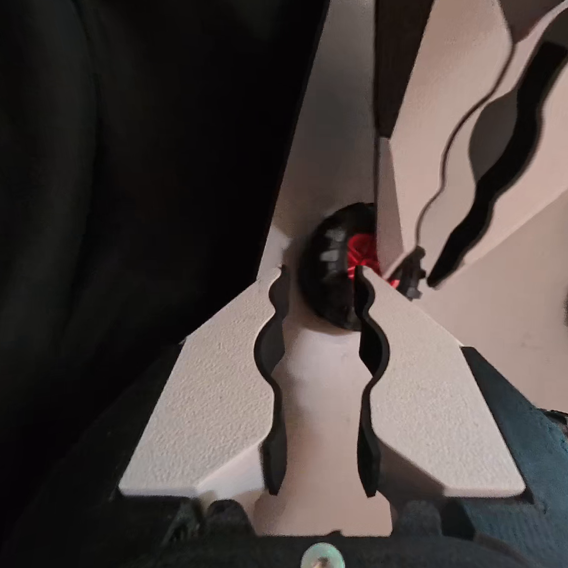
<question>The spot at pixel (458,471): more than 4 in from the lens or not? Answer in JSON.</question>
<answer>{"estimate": false}</answer>
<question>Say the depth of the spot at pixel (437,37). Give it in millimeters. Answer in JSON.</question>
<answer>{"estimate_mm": 100}</answer>
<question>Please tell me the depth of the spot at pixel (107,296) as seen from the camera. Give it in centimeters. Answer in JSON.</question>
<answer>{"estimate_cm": 21.1}</answer>
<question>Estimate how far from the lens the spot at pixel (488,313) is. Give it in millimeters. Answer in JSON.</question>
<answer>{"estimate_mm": 195}</answer>
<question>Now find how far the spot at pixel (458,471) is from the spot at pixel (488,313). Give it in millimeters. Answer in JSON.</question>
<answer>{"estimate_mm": 160}</answer>
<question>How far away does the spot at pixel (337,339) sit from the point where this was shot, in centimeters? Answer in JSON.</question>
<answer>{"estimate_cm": 17.8}</answer>
